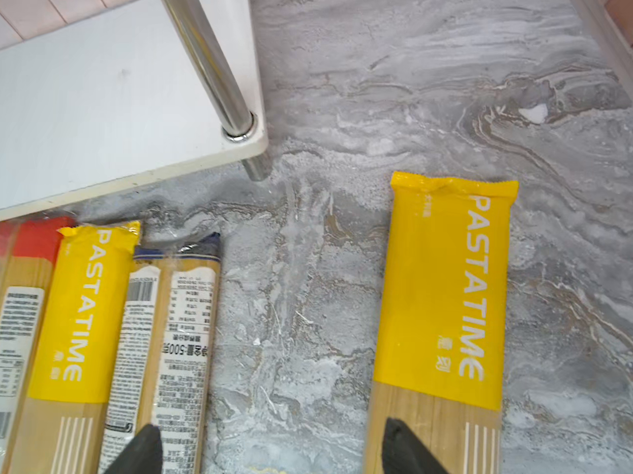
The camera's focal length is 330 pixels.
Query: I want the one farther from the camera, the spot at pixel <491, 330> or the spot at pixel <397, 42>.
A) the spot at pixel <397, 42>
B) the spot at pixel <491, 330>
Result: A
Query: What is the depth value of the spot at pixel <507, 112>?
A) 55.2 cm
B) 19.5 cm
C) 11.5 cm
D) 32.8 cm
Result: D
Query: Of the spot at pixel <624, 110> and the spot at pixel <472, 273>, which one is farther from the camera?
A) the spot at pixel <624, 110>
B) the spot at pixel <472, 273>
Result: A
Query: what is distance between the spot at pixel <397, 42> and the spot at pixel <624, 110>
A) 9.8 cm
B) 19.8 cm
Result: B
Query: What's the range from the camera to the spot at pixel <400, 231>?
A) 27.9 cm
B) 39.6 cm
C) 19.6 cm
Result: A
